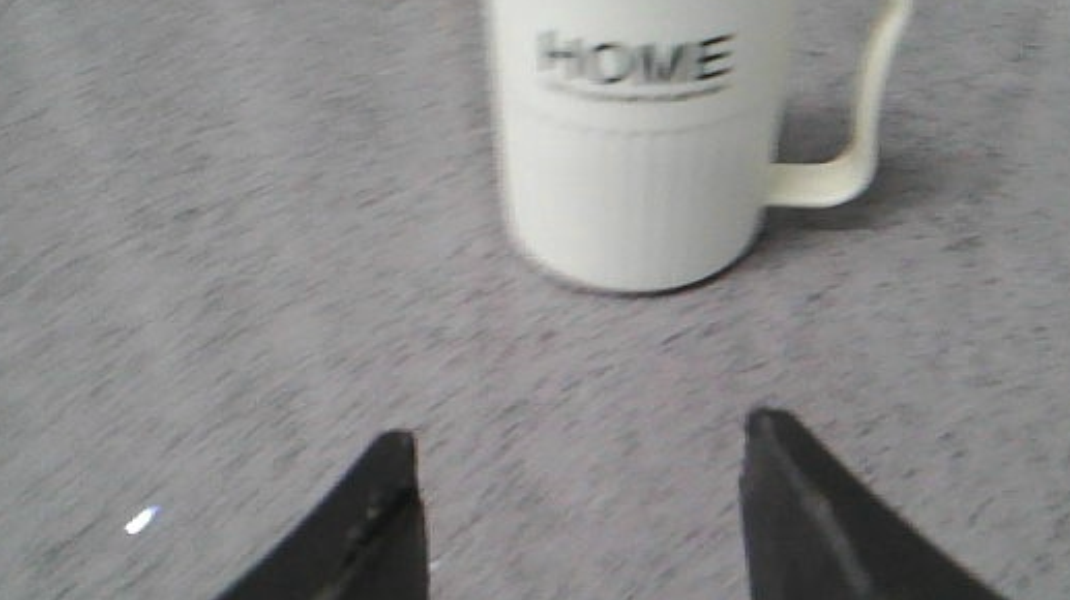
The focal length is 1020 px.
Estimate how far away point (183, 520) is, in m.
0.230
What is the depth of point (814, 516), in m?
0.089
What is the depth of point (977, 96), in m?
0.370
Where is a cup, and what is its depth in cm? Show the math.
Pixel: (601, 176)
Edge pixels: (492, 80), (892, 52)
Apparent size = sqrt((892 - 492)^2 + (80 - 52)^2) = 401 px
Real size ≈ 10.7 cm
Distance from the camera = focal length * real size / apparent size = 1020 * 10.7 / 401 = 27.2 cm
